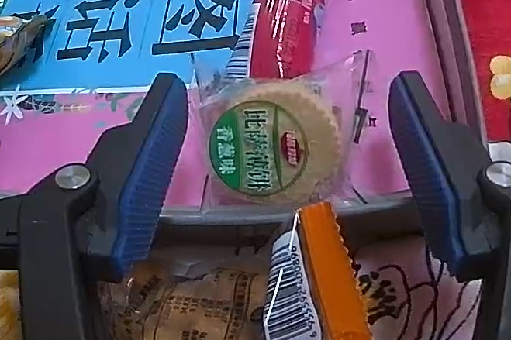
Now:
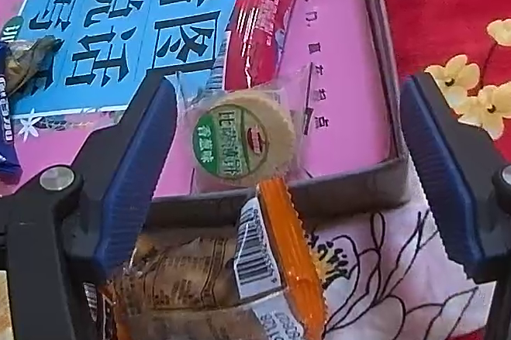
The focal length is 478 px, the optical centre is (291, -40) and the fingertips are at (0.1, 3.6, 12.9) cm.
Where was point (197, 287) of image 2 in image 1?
out of view
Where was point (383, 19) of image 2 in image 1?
out of view
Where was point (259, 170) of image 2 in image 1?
[294, 186]
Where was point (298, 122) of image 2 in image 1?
[345, 125]
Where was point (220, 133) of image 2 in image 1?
[246, 137]
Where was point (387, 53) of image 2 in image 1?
[460, 39]
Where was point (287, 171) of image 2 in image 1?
[330, 188]
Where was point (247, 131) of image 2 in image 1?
[282, 136]
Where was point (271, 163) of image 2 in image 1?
[310, 177]
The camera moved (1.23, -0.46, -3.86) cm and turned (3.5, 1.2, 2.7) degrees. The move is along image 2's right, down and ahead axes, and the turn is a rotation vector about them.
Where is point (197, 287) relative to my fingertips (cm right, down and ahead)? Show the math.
In image 1: out of view, so can't triangulate
Depth ~ 11.1 cm
Right of the camera ~ -2.7 cm
Down from the camera ~ 9.4 cm
From the fingertips = (right, down, depth) - fingertips = (-2.7, 9.4, 11.1) - (0.1, 3.6, 12.9) = (-2.8, 5.8, -1.8) cm
Between the fingers? no
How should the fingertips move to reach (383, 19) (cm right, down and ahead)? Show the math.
In image 1: out of view, so can't triangulate
Depth ~ 17.4 cm
Right of the camera = (x - centre x) * depth / focal length = (383 - 291) * 17.4 / 478 = 3.3 cm
Down from the camera = (y - centre y) * depth / focal length = (19 - (-40)) * 17.4 / 478 = 2.1 cm
From the fingertips = (right, down, depth) - fingertips = (3.3, 2.1, 17.4) - (0.1, 3.6, 12.9) = (3.2, -1.5, 4.5) cm
Between the fingers? no
